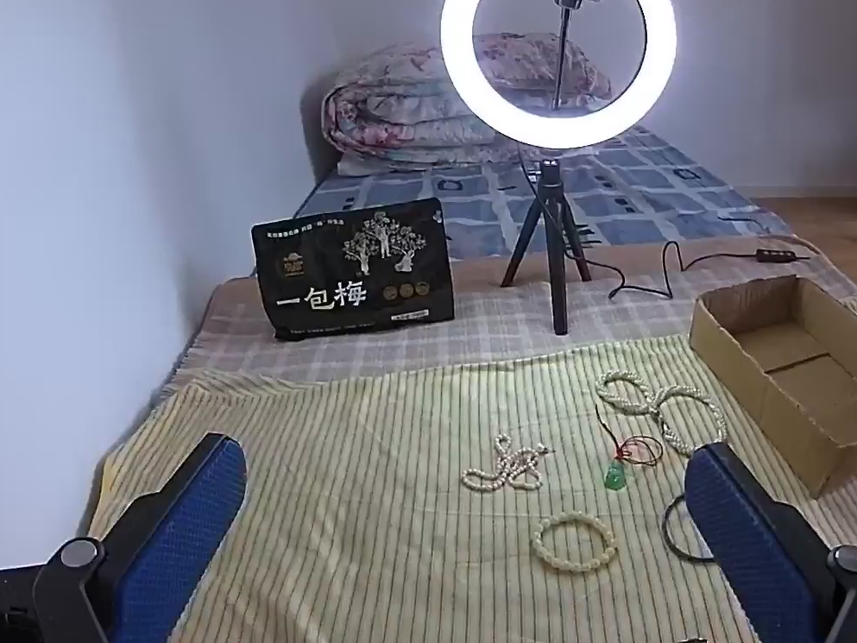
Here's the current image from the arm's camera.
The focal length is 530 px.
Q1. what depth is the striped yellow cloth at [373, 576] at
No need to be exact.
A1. 349 millimeters.

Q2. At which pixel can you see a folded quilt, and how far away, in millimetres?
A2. [407, 109], 1266 millimeters

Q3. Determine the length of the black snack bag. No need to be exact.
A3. 237 millimeters.

